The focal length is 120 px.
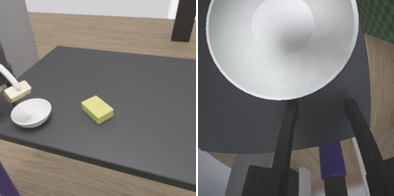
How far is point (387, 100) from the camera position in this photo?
118.6 cm

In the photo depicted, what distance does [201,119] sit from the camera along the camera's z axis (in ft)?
0.663

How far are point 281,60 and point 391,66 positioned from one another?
1329mm

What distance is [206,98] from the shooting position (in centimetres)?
15.8

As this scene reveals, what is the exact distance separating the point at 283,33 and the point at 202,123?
0.878ft

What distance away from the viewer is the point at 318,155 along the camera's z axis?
2.131m

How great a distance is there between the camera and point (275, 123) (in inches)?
6.88

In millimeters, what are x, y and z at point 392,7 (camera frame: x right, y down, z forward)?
(415, -406, 270)

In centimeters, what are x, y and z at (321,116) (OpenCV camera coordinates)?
(3.6, 2.6, 15.8)

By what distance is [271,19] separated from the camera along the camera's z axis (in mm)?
85

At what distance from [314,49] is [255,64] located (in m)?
0.056

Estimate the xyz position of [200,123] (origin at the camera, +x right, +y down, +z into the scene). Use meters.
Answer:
(-0.235, 0.066, 0.214)

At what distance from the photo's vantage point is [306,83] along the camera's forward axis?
0.092m

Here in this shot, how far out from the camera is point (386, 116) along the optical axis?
1.374 metres

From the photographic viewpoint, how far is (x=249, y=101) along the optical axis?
0.151m
